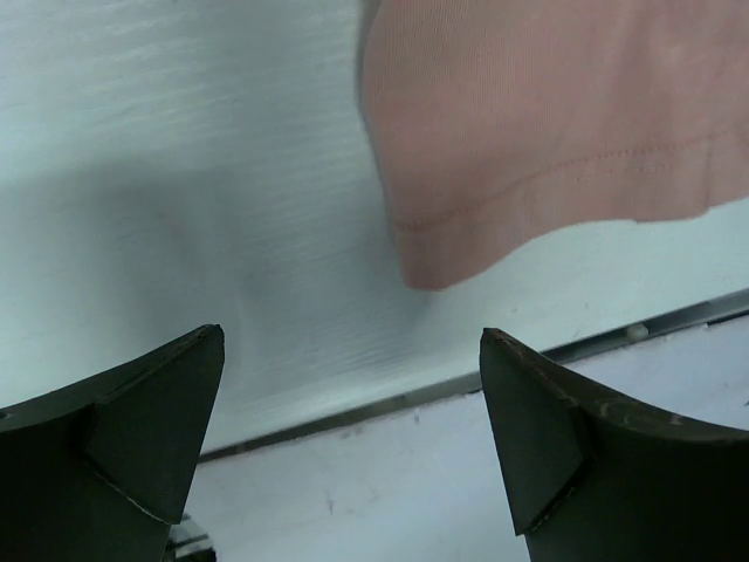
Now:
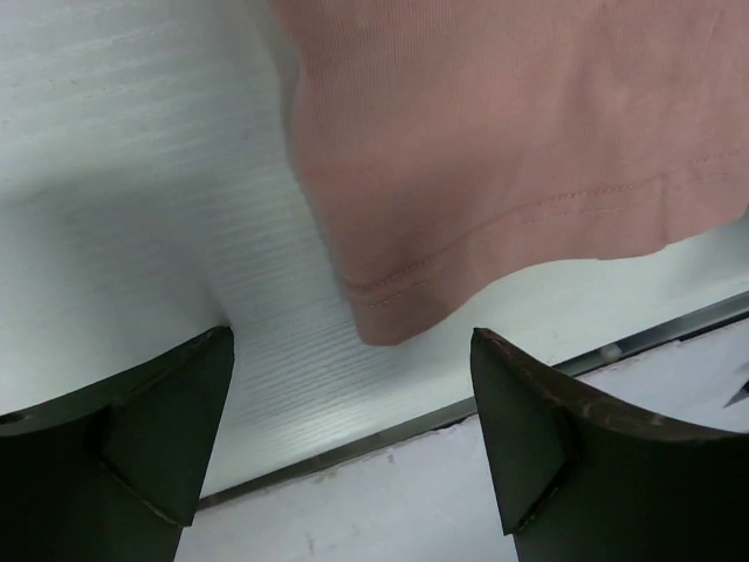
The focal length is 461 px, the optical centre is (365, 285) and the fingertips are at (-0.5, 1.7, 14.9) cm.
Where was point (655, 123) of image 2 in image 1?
[707, 82]
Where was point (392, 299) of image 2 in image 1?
[439, 240]
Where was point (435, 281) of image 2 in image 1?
[481, 228]
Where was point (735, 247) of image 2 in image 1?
out of view
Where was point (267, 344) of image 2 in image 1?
[310, 289]
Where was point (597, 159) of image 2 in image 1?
[646, 117]
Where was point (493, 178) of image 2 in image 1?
[544, 130]
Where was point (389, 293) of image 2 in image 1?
[436, 234]
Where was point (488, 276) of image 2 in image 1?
[532, 231]
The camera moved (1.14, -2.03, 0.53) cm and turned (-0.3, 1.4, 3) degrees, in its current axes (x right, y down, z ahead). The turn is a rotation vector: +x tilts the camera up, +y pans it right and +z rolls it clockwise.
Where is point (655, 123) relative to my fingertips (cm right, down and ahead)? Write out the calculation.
Same point in image 1: (707, 82)
Lens distortion: small
Corrected for the turn = (707, 82) rotated by (0.3, -1.4, -3) degrees = (680, 66)
Parallax in y = 66 - 123 = -57 px
Pixels from centre = 66 - 285 = -219 px
Depth = (focal length * move down - pixels from centre * move ahead) / parallax = (461 * (-2.03) - (-219) * 0.53) / (-57) = (-935.83 - (-116.07)) / (-57) = -819.76 / (-57) = 14.4 cm
Right of the camera = (x - centre x) * depth / focal length = (655 - 365) * 14.4 / 461 = 9.1 cm
Down from the camera = (y - centre y) * depth / focal length = (123 - 285) * 14.4 / 461 = -5.1 cm
From the fingertips = (right, down, depth) - fingertips = (9.1, -5.1, 14.4) - (-0.5, 1.7, 14.9) = (9.6, -6.8, -0.5) cm
Between the fingers? no
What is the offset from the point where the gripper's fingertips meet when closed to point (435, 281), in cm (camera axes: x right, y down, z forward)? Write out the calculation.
Same point in image 1: (481, 228)
Lens distortion: small
Corrected for the turn = (481, 228) rotated by (0.3, -1.4, -3) degrees = (466, 220)
Parallax in y = 220 - 281 = -61 px
Pixels from centre = 220 - 285 = -65 px
Depth = (focal length * move down - pixels from centre * move ahead) / parallax = (461 * (-2.03) - (-65) * 0.53) / (-61) = (-935.83 - (-34.45)) / (-61) = -901.38 / (-61) = 14.8 cm
Right of the camera = (x - centre x) * depth / focal length = (435 - 365) * 14.8 / 461 = 2.2 cm
Down from the camera = (y - centre y) * depth / focal length = (281 - 285) * 14.8 / 461 = -0.1 cm
From the fingertips = (right, down, depth) - fingertips = (2.2, -0.1, 14.8) - (-0.5, 1.7, 14.9) = (2.7, -1.8, -0.1) cm
Between the fingers? maybe
